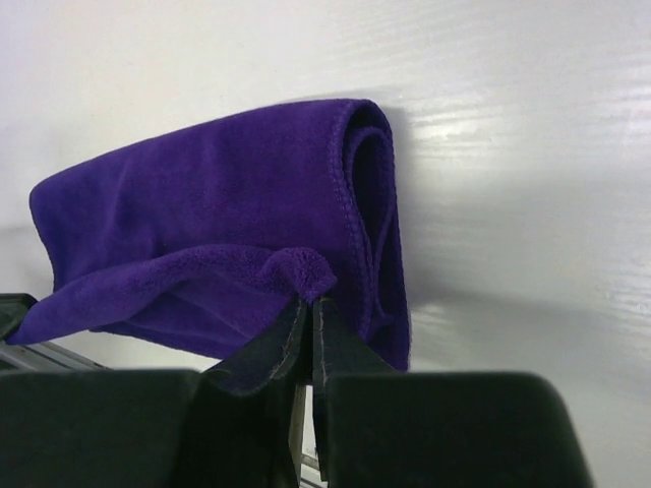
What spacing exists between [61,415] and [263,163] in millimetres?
153

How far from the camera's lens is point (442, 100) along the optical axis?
6.19 inches

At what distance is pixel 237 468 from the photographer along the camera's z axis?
0.178ft

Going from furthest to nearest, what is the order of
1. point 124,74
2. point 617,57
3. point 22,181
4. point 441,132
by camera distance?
point 22,181
point 124,74
point 441,132
point 617,57

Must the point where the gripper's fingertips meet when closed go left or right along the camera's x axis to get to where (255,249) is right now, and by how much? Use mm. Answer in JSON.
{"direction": "left", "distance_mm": 25}

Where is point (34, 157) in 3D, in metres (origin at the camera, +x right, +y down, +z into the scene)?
(-0.278, -0.085, 0.376)

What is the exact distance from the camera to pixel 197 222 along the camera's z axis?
203mm

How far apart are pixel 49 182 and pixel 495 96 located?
0.308 m

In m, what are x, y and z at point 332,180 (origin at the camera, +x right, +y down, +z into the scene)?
(0.002, -0.026, 0.156)

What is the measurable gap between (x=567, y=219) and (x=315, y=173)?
9.3 cm

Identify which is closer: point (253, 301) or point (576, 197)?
point (576, 197)

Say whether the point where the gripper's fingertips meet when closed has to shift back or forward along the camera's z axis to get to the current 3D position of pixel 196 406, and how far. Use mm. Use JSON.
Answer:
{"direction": "back", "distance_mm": 109}

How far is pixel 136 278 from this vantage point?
0.655 feet

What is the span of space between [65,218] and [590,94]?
32.5 centimetres

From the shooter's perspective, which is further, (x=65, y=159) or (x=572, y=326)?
(x=65, y=159)

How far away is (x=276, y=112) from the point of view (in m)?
0.175

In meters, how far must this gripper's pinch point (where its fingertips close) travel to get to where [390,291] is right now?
0.039

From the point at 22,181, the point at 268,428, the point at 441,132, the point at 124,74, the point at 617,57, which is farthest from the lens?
the point at 22,181

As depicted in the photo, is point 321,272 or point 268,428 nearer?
point 268,428

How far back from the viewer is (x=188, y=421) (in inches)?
1.49

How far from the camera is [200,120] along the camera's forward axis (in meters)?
0.236

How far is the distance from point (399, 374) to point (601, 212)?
0.134 metres

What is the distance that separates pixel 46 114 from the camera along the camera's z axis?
1.139 ft

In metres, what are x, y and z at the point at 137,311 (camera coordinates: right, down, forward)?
(-0.105, 0.036, 0.221)

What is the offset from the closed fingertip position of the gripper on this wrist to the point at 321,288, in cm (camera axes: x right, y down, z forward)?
(0.3, -0.5, -1.0)

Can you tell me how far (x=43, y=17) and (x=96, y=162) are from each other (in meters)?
0.164

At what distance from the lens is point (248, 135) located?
0.181 meters
